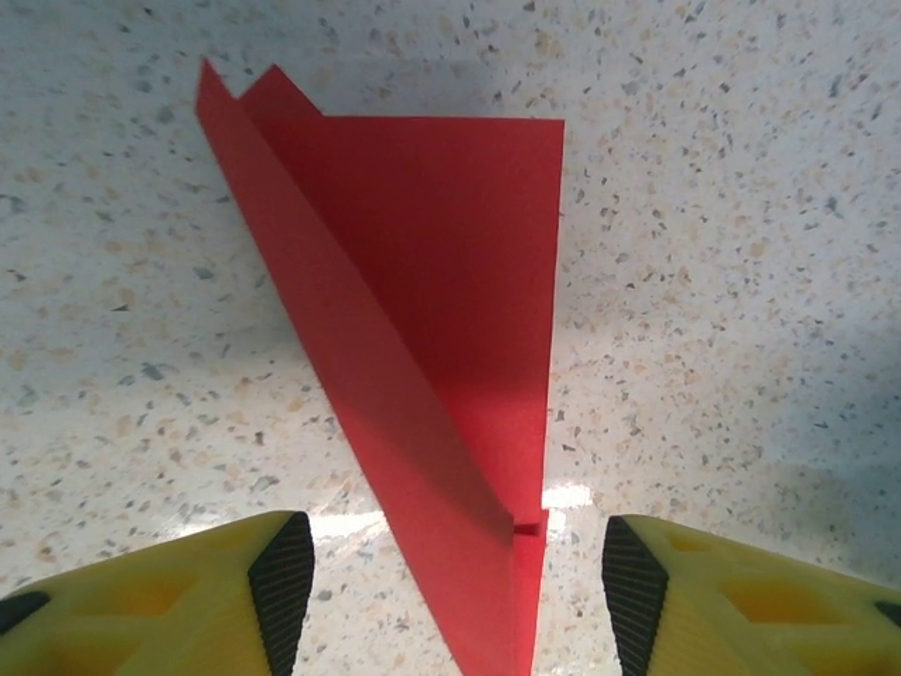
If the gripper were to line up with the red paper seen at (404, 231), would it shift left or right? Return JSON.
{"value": "left"}
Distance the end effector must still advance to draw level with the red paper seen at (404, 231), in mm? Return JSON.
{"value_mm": 54}
